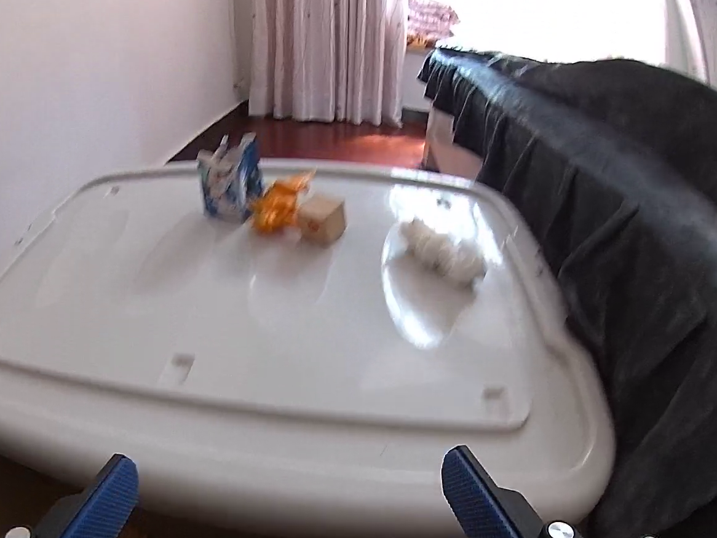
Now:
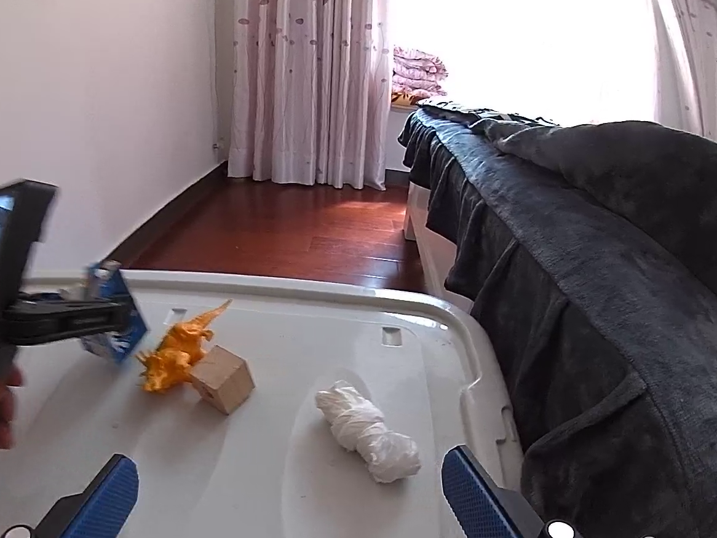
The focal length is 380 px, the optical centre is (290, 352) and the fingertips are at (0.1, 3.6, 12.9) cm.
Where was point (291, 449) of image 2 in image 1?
[385, 266]
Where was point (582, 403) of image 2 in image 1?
[594, 229]
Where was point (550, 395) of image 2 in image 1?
[571, 237]
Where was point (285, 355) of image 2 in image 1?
[363, 211]
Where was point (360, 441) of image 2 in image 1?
[440, 253]
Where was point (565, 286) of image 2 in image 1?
[574, 161]
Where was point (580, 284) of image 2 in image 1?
[586, 158]
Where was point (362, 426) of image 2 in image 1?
[440, 242]
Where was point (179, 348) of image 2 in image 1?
[283, 197]
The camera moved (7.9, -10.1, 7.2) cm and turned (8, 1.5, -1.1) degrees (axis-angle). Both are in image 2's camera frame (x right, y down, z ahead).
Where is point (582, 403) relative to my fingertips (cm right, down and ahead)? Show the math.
Match in image 1: (594, 229)
Lens distortion: too large to triangulate
Estimated depth ≈ 19.5 cm
Right of the camera ≈ 19.3 cm
Down from the camera ≈ 3.4 cm
From the fingertips = (right, down, depth) - fingertips = (19.3, 3.4, 19.5) - (0.1, 3.6, 12.9) = (19.2, -0.2, 6.6) cm
If I closed now, would that point be between the fingertips? no
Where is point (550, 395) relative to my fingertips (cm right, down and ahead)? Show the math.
Match in image 1: (571, 237)
Lens distortion: too large to triangulate
Estimated depth ≈ 24.4 cm
Right of the camera ≈ 20.2 cm
Down from the camera ≈ 3.4 cm
From the fingertips = (right, down, depth) - fingertips = (20.2, 3.4, 24.4) - (0.1, 3.6, 12.9) = (20.1, -0.2, 11.5) cm
If I closed now, would that point be between the fingertips? no
